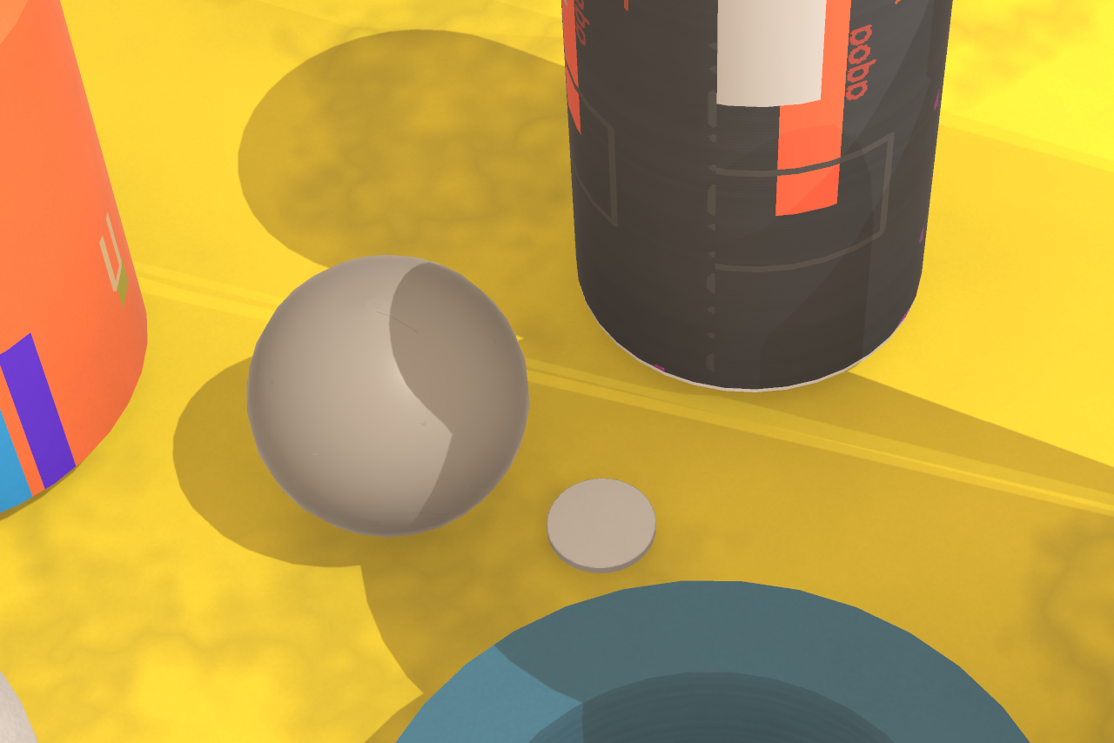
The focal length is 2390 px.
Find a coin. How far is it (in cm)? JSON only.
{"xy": [601, 525], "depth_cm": 42.4}
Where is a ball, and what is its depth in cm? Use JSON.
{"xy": [387, 395], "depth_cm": 39.1}
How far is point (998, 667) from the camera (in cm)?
40.5
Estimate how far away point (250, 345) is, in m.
0.456
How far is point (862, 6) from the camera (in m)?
0.369
